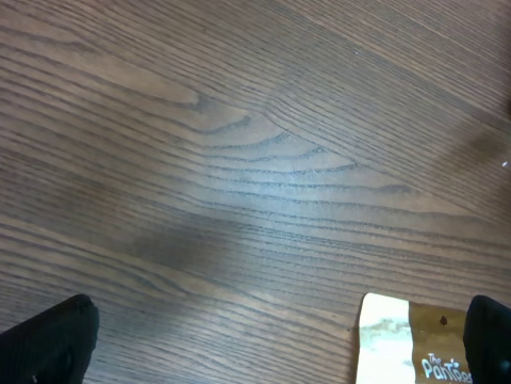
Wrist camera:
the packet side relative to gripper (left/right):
Right
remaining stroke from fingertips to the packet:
0.118m
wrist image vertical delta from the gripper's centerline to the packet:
0.161m down
